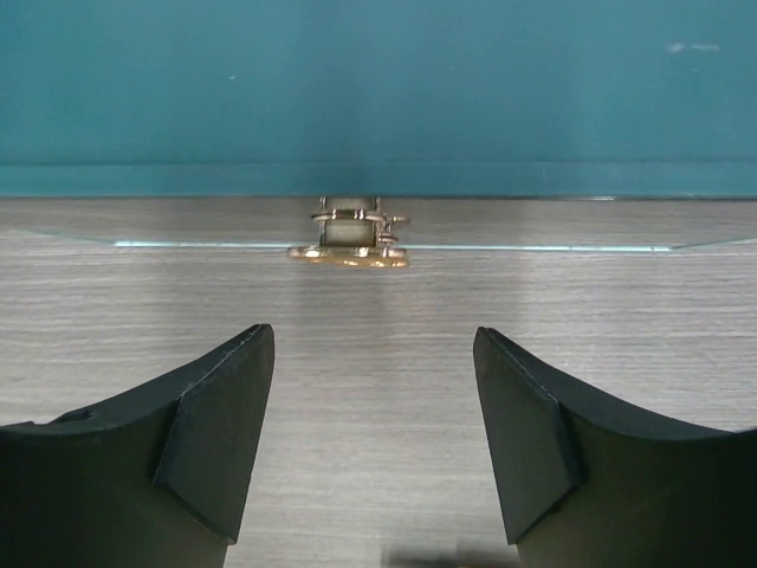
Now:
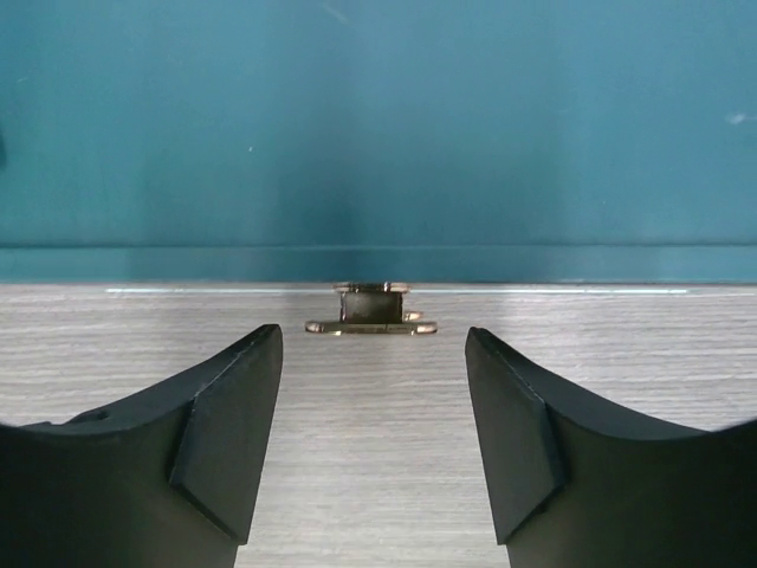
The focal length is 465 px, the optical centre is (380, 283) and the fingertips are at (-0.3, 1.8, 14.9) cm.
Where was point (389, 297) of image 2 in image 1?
[365, 225]
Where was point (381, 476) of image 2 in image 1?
[372, 423]
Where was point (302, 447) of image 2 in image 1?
[297, 395]
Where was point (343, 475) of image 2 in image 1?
[335, 421]
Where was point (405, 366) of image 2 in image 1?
[396, 318]
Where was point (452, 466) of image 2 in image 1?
[440, 415]
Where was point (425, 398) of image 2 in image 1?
[415, 350]
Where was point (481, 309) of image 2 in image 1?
[470, 265]
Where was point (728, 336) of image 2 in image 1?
[709, 295]
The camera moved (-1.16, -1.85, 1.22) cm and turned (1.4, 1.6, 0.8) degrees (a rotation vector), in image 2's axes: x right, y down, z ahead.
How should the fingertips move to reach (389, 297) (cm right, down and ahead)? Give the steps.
Same point in image 1: (365, 225)
Lens distortion: small
With the camera's turn undone = (365, 225) rotated by (-1.4, -1.6, -0.8) degrees = (351, 237)
Shift in y = 237 − 297 = -60 px
Pixels from centre = 237 − 283 = -46 px
Depth = (focal length × move down − pixels from centre × move ahead) / shift = (465 × (-1.85) − (-46) × 1.22) / (-60) = (-860.25 − (-56.12)) / (-60) = -804.13 / (-60) = 13.4 cm
Right of the camera = (x − centre x) × depth / focal length = (389 − 380) × 13.4 / 465 = 0.3 cm
Down from the camera = (y − centre y) × depth / focal length = (297 − 283) × 13.4 / 465 = 0.4 cm
From the fingertips = (right, down, depth) − fingertips = (0.3, 0.4, 13.4) − (-0.3, 1.8, 14.9) = (0.6, -1.4, -1.5) cm
Between the fingers? no
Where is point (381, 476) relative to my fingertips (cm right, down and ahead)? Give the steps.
Same point in image 1: (372, 423)
Lens distortion: small
With the camera's turn undone = (372, 423) rotated by (-1.4, -1.6, -0.8) degrees = (361, 436)
Shift in y = 436 − 476 = -40 px
Pixels from centre = 436 − 283 = 153 px
Depth = (focal length × move down − pixels from centre × move ahead) / shift = (465 × (-1.85) − 153 × 1.22) / (-40) = (-860.25 − 186.66) / (-40) = -1046.91 / (-40) = 26.2 cm
Right of the camera = (x − centre x) × depth / focal length = (381 − 380) × 26.2 / 465 = 0.1 cm
Down from the camera = (y − centre y) × depth / focal length = (476 − 283) × 26.2 / 465 = 10.9 cm
From the fingertips = (right, down, depth) − fingertips = (0.1, 10.9, 26.2) − (-0.3, 1.8, 14.9) = (0.4, 9.1, 11.3) cm
Between the fingers? no
